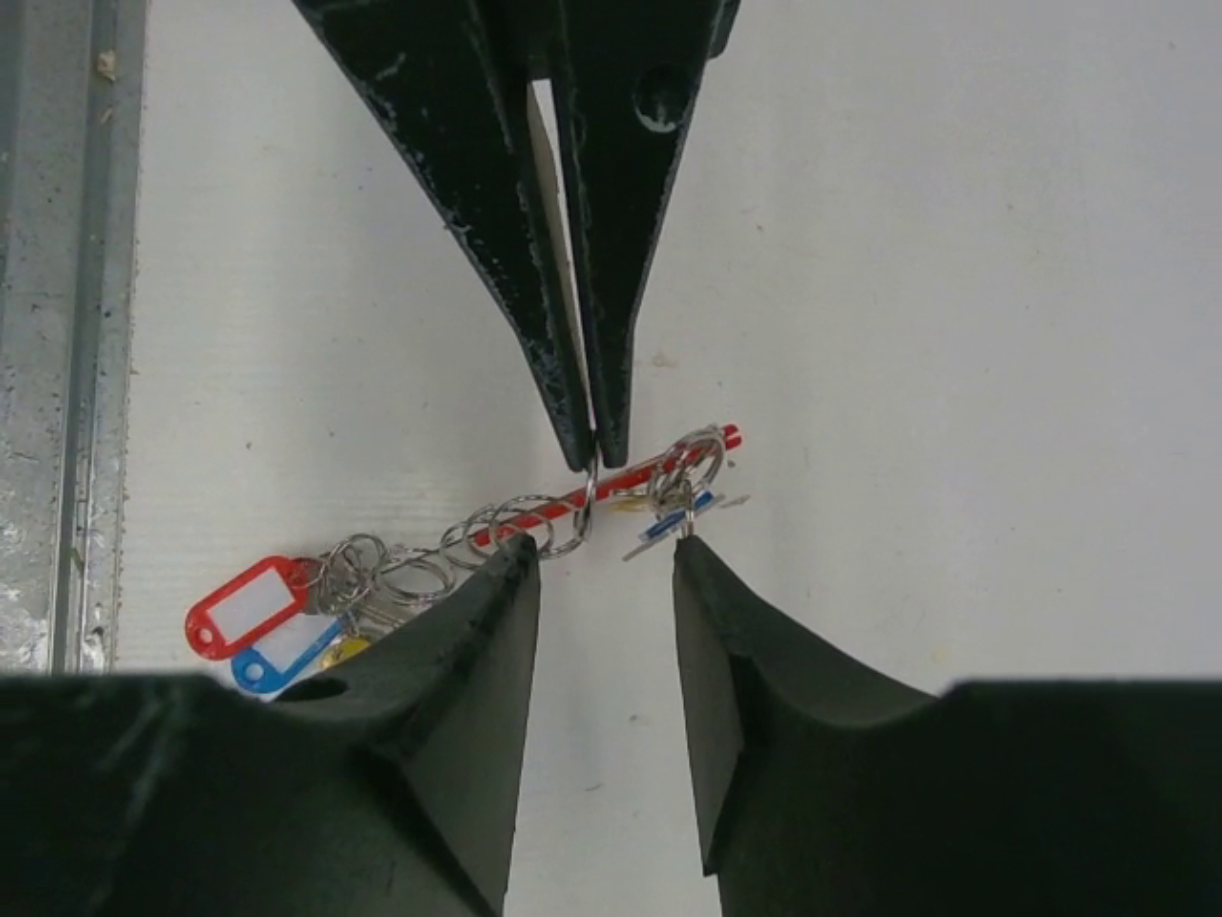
the red tag aperture needed = 0.9 inches.
the red tag depth (from camera) = 10.4 inches.
